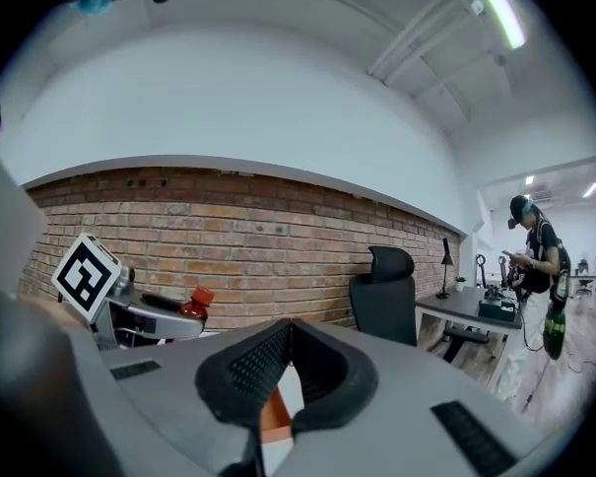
Camera distance of the surface at column 237, row 127 (cm)? Roughly is fine. Answer in JSON. -> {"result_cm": 48}
What's the depth to the surface at column 175, row 175 (cm)? Roughly is fine. Answer in JSON. -> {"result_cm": 50}
Estimate depth: the surface at column 423, row 324. [cm] Roughly is fine. Answer in JSON. -> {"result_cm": 91}
how far away is the surface at column 354, row 183 from the camera in this shot
[cm] Roughly is fine. Answer in JSON. -> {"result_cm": 63}
If I'm looking through this camera, how far away is the surface at column 432, row 254 (cm)? Roughly is fine. Answer in JSON. -> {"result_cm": 108}
